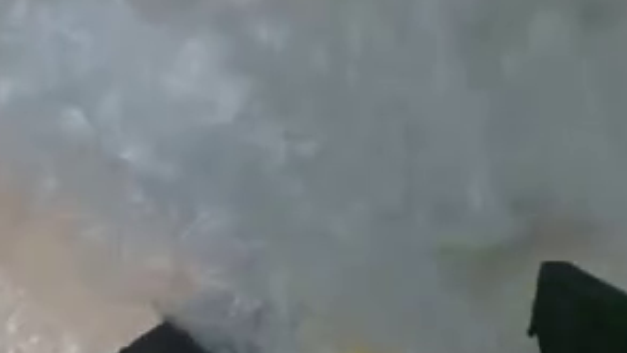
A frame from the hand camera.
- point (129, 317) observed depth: 20 centimetres.
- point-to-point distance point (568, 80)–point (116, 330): 15 centimetres.
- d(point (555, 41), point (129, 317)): 15 centimetres.
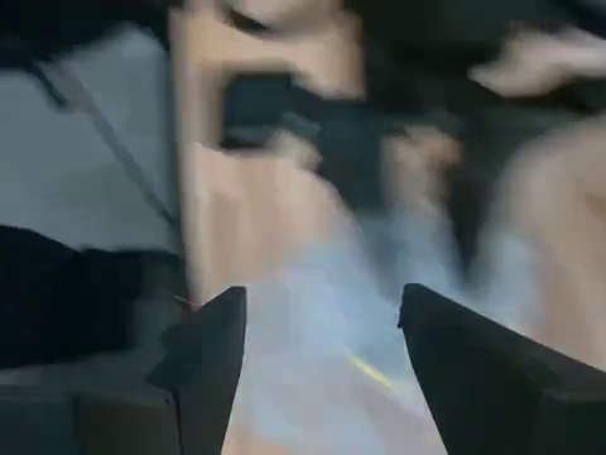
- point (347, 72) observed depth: 43 centimetres.
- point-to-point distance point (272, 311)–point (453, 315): 26 centimetres.
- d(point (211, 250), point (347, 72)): 23 centimetres.
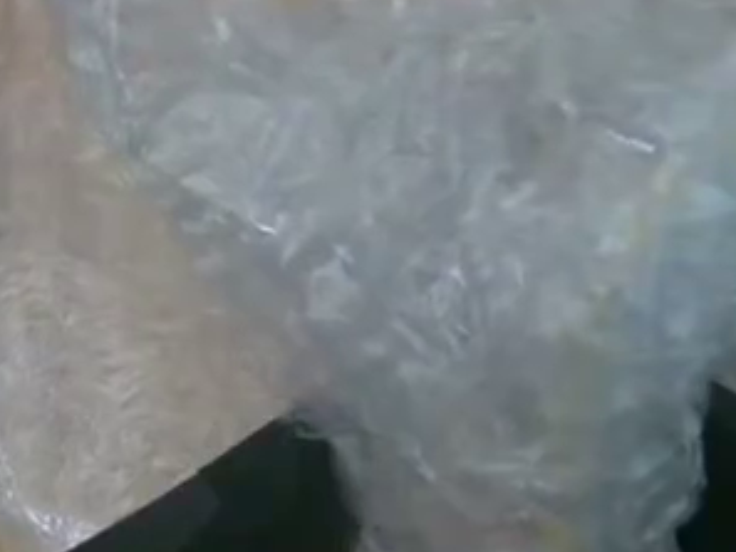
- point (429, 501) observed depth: 9 centimetres.
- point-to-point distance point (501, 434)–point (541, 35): 5 centimetres.
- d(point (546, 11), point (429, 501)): 6 centimetres.
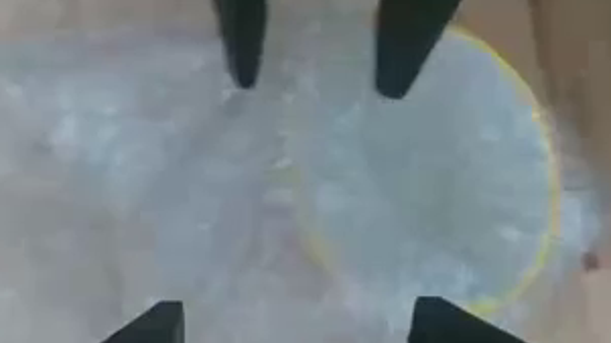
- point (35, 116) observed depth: 25 centimetres.
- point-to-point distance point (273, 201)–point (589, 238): 17 centimetres.
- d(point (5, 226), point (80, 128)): 5 centimetres.
